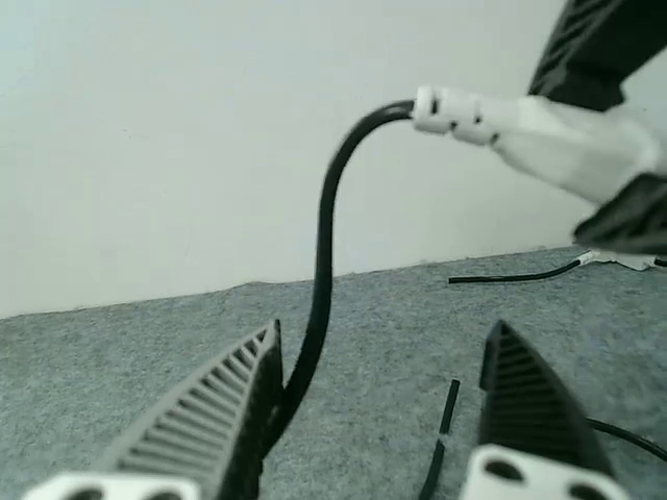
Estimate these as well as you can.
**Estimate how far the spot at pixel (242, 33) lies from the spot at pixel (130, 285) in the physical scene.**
approx 27.9 cm

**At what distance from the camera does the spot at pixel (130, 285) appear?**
50.0 cm, roughly.

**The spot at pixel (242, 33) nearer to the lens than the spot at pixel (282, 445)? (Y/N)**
N

